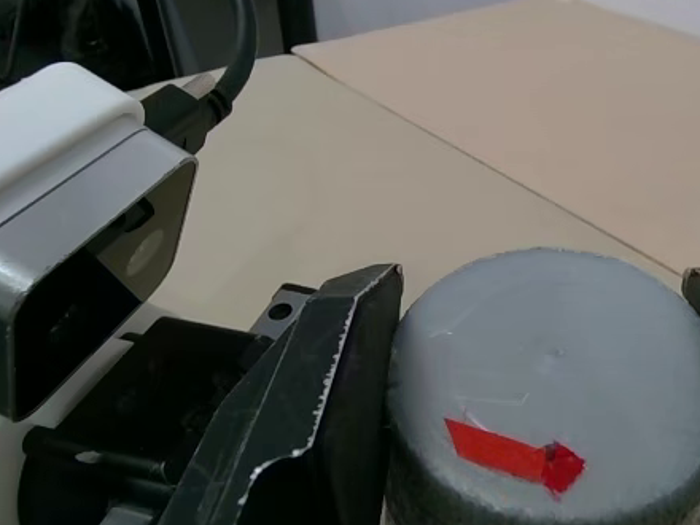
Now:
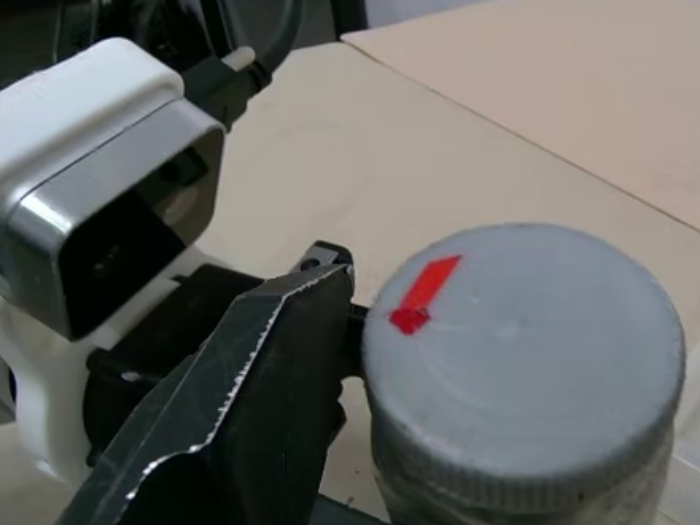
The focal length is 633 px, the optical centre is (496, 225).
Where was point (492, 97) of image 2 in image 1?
[449, 119]
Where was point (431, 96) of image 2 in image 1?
[388, 115]
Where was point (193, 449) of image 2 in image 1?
on the gripper
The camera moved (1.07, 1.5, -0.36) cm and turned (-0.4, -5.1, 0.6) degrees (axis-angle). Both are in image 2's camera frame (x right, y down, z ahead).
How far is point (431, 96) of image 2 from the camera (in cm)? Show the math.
In image 1: (388, 115)
Lens distortion: small
Without the rotation = (388, 115) rotated by (0.4, 5.1, -0.6) degrees = (444, 113)
Shift in y = 113 - 96 = 17 px
Pixels from centre = 113 - 225 = -112 px
Depth = (focal length * move down - pixels from centre * move ahead) / shift = (633 * 1.5 - (-112) * (-0.36)) / 17 = (949.5 - 40.32) / 17 = 909.18 / 17 = 53.5 cm
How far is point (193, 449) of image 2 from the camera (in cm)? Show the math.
In image 1: it moves with the camera, so can't triangulate
Depth ~ 5.8 cm
